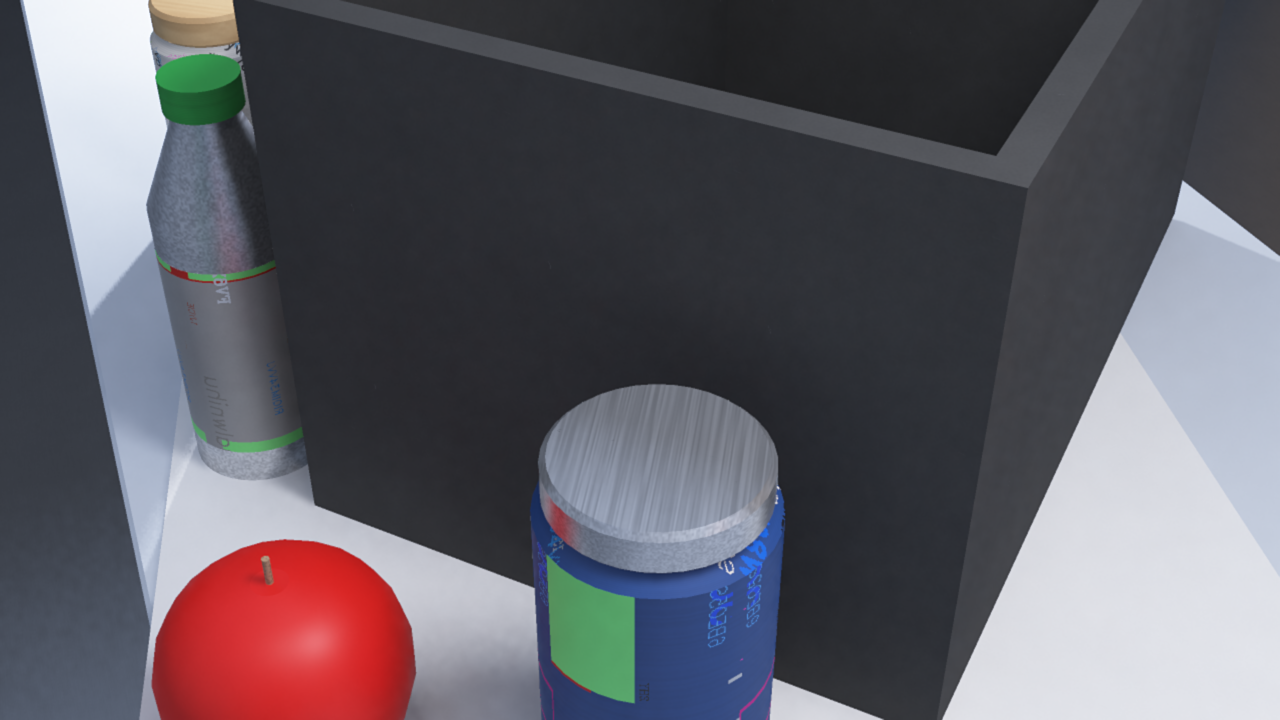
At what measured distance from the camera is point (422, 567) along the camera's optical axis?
62.0 cm

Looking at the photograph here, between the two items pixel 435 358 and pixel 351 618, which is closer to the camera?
pixel 351 618

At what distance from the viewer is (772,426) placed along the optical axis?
0.509 metres

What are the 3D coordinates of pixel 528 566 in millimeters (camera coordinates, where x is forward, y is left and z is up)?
(605, 42, -78)

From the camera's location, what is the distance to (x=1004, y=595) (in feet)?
1.995

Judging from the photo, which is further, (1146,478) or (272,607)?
(1146,478)

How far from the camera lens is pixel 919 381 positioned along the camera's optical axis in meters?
0.472

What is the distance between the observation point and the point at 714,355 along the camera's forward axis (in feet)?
1.652

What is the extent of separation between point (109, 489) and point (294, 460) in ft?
3.612

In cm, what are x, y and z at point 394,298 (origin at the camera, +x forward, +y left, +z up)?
(55.8, 8.5, 2.1)

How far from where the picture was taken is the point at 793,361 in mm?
490

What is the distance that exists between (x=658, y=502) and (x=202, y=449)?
29.4cm

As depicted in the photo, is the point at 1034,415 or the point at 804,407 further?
the point at 1034,415

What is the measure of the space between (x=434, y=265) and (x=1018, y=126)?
0.200 metres

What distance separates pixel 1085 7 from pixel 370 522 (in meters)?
0.419

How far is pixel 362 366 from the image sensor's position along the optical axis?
1.922 feet

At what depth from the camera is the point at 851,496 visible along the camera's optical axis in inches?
20.06

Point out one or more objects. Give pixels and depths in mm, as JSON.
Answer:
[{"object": "jar", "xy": [657, 559], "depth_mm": 428}]
